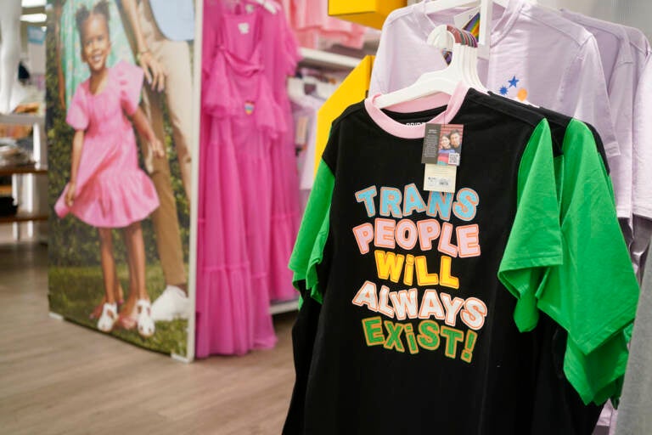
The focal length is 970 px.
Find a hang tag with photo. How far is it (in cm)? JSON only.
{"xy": [441, 155], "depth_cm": 189.3}
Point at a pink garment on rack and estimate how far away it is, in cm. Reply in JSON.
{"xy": [281, 154], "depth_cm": 425.2}
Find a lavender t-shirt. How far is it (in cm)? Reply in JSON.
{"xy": [618, 100], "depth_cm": 204.4}
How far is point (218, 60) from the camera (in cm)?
373.4
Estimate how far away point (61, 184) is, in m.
4.423
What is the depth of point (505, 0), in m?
2.081
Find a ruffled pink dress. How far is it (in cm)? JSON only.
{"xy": [233, 188], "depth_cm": 384.7}
